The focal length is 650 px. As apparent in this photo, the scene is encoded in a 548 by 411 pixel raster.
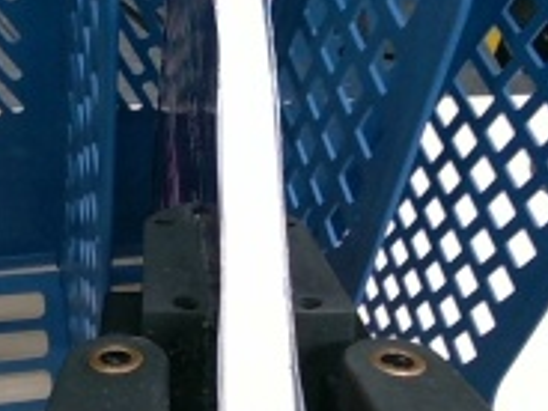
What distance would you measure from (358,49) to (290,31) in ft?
0.165

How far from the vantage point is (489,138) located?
28.5 cm

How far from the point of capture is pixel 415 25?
180 millimetres

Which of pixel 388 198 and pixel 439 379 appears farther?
pixel 388 198

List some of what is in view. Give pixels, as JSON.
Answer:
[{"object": "magazine", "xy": [248, 260]}]

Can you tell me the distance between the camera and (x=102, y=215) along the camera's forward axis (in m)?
0.191

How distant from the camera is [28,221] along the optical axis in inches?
13.31

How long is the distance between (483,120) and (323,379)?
225 mm

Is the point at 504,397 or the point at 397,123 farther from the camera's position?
the point at 504,397

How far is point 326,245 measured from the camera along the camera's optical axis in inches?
9.36

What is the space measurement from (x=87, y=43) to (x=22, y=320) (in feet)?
0.743

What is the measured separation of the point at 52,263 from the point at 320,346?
324mm

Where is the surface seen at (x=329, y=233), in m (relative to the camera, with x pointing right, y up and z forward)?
(0.019, -0.010, 0.236)

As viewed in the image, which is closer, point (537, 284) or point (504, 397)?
point (537, 284)

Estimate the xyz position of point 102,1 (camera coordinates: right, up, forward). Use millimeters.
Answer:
(-41, 49, 152)

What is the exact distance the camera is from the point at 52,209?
33.6 cm

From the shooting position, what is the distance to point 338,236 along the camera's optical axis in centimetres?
23.4

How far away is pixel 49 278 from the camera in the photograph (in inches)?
14.59
